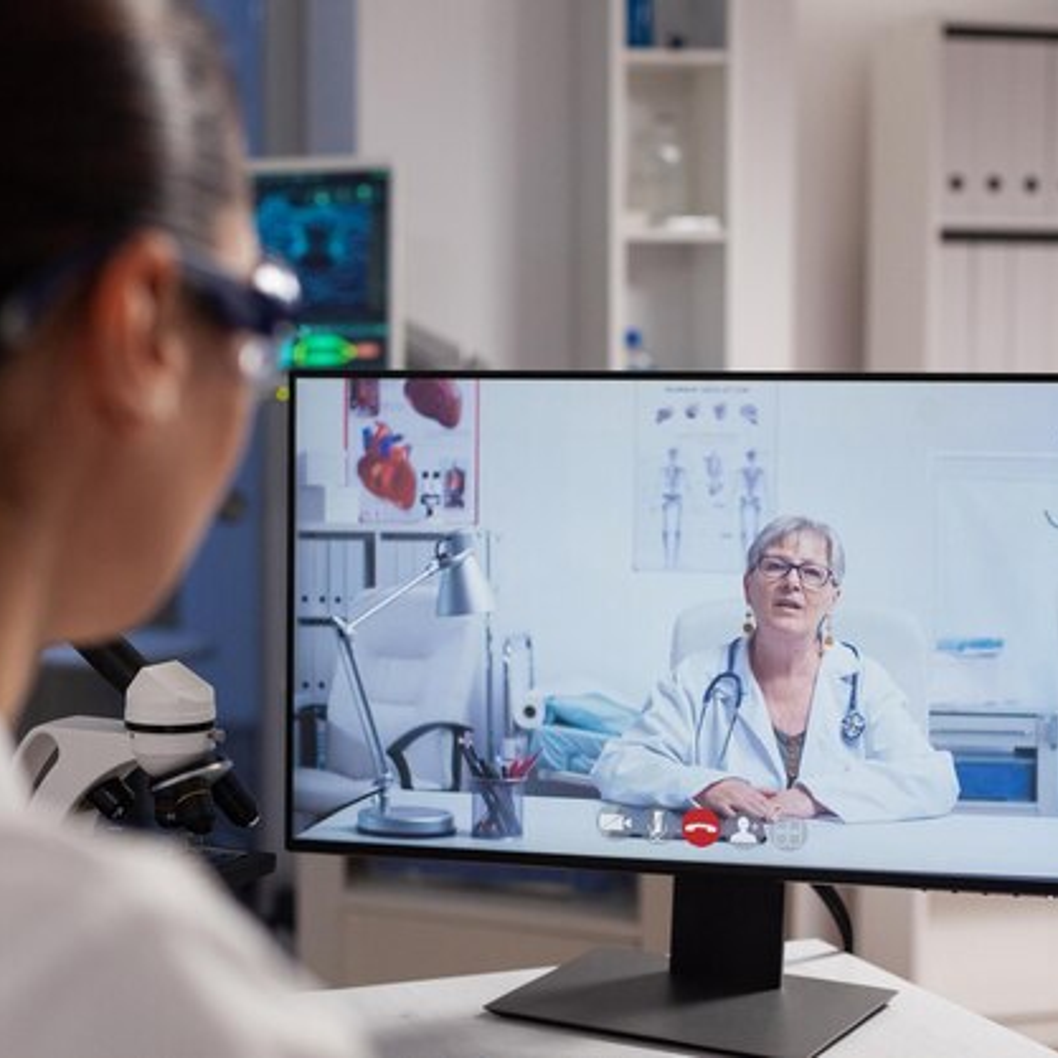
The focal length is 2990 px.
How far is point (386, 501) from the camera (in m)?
2.388
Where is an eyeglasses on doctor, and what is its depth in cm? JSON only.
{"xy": [201, 282], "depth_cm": 151.5}
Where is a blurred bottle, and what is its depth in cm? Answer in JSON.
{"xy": [668, 168], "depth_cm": 470.0}
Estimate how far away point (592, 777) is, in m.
2.359
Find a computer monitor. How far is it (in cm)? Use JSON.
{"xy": [333, 257], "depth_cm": 447.2}
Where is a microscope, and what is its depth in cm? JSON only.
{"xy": [145, 757], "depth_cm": 228.4}
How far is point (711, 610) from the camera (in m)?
2.339
